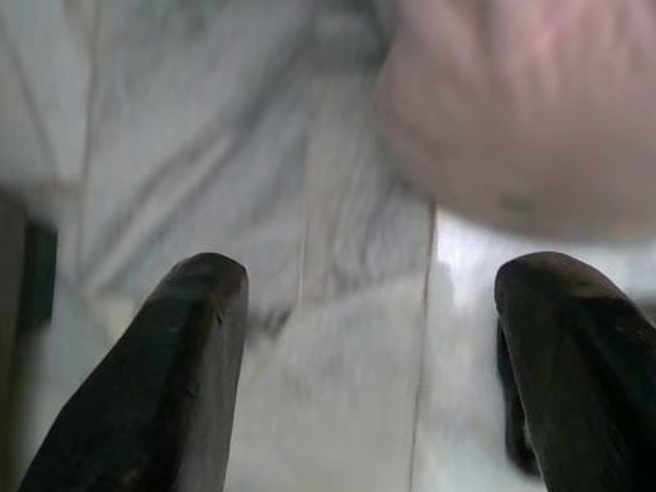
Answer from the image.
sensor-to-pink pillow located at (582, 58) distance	32.1 centimeters
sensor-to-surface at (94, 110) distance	70.7 centimeters
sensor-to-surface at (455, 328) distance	60.2 centimeters
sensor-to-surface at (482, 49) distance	33.6 centimeters
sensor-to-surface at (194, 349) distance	6.8 centimeters
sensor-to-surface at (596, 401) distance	6.5 centimeters
